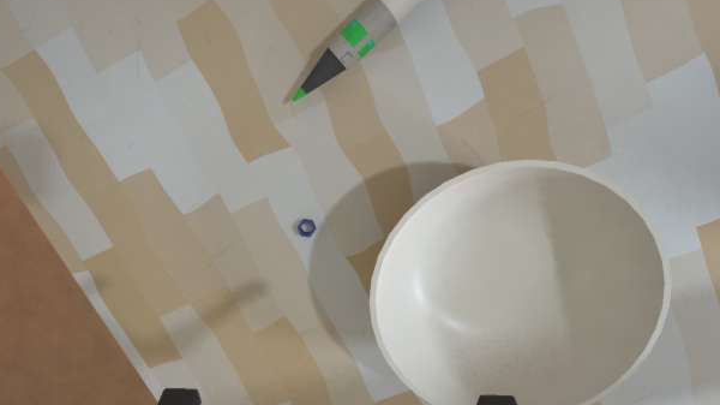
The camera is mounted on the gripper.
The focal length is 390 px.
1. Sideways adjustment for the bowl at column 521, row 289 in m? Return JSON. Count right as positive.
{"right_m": 0.107}
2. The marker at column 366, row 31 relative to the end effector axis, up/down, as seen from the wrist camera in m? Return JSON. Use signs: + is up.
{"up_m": 0.080}
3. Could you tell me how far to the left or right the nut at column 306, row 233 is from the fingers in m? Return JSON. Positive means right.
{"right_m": -0.020}
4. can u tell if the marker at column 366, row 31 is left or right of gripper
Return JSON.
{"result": "right"}
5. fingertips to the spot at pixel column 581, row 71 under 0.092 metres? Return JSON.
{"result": false}
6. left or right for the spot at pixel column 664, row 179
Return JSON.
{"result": "right"}
